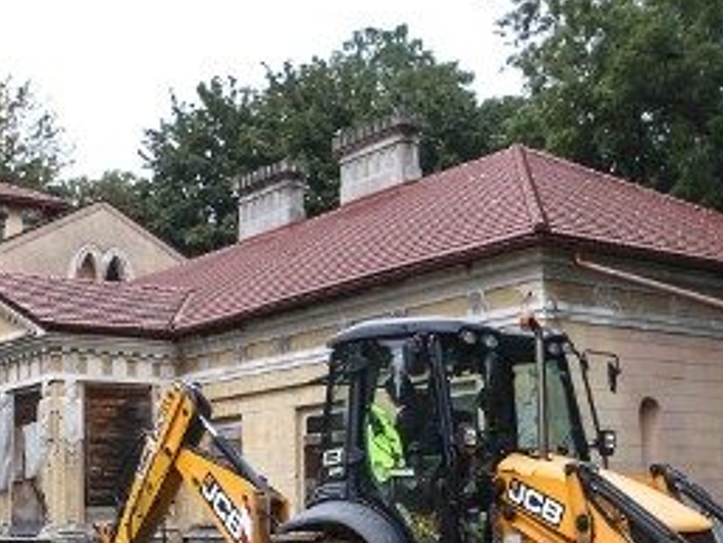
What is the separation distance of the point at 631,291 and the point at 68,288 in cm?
954

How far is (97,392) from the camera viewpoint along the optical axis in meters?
20.0

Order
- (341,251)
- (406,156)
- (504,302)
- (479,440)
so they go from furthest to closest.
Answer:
1. (406,156)
2. (341,251)
3. (504,302)
4. (479,440)

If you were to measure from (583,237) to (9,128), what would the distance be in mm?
30829

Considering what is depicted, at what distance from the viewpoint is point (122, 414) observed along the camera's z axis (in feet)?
66.1

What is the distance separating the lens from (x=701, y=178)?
2406cm

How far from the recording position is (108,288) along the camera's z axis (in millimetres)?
21759

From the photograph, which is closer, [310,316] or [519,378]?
[519,378]

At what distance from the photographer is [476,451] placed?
8695 millimetres

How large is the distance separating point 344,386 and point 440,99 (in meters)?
26.7

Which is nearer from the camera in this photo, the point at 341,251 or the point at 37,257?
the point at 341,251

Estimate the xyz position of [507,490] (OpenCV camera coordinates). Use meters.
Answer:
(0.97, 1.46, 8.59)

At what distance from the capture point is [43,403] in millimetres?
19703

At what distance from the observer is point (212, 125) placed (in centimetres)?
3878

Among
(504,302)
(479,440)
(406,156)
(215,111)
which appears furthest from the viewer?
(215,111)

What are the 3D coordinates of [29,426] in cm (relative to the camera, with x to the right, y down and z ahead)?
(-522, 243, 2019)

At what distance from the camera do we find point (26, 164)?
42.4 meters

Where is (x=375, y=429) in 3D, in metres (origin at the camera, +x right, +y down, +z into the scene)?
(0.10, 1.14, 9.36)

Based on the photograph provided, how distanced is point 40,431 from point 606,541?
44.6 ft

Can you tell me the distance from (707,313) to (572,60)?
30.2 ft

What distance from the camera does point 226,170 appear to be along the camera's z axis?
38.1 meters

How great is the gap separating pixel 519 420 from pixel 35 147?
36.3 metres

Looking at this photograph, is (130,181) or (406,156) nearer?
(406,156)
